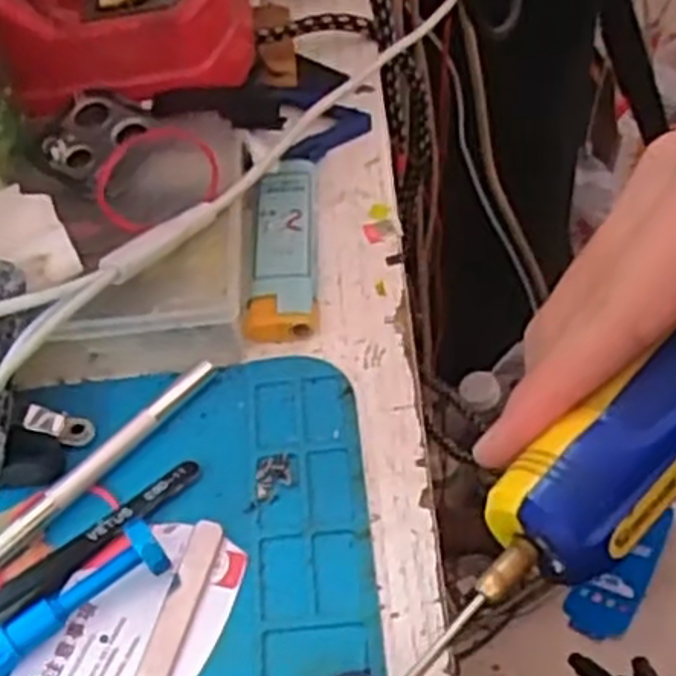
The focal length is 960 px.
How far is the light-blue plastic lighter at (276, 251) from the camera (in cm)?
33.0
